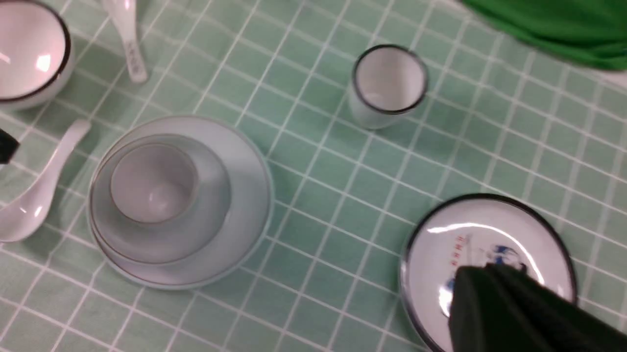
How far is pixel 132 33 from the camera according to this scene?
49.7cm

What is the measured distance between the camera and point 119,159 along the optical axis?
412mm

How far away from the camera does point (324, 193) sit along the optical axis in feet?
1.605

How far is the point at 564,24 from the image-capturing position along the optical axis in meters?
0.549

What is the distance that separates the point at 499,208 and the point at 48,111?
0.497 meters

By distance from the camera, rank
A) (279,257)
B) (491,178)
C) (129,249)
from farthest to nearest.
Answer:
(491,178) > (279,257) > (129,249)

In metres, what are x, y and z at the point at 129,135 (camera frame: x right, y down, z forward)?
(-0.199, -0.051, 0.459)

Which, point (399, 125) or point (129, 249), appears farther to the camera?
point (399, 125)

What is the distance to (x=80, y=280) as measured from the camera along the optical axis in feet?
1.425

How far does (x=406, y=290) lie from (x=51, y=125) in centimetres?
40.9

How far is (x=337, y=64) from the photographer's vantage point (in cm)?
53.0

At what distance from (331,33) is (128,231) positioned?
32.2cm

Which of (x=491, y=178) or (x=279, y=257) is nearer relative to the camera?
(x=279, y=257)

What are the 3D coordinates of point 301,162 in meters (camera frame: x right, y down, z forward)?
(-0.024, -0.024, 0.495)

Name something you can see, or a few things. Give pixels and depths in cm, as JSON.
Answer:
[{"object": "patterned spoon", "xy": [128, 39], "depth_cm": 49.5}, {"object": "black-rimmed bowl", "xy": [29, 49], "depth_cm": 46.4}]

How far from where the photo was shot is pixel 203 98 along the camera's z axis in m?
0.499

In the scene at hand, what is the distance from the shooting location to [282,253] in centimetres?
46.7

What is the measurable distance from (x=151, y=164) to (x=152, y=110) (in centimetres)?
11.8
